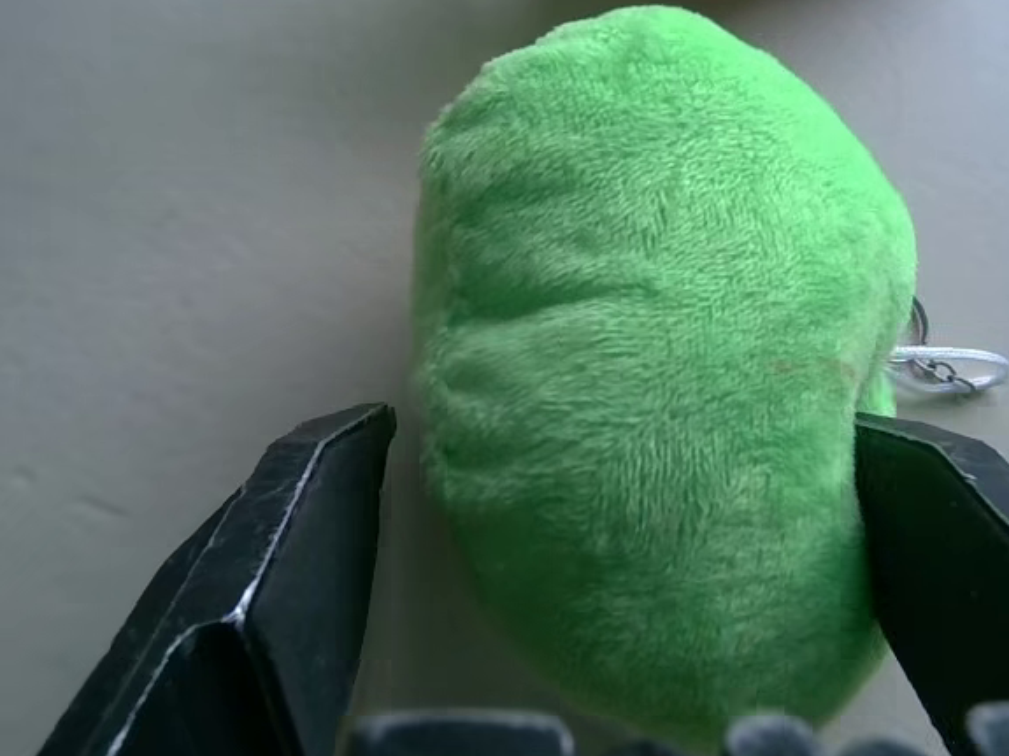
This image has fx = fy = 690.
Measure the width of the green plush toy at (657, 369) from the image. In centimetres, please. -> 6.9 cm
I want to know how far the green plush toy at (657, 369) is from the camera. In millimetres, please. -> 74 mm
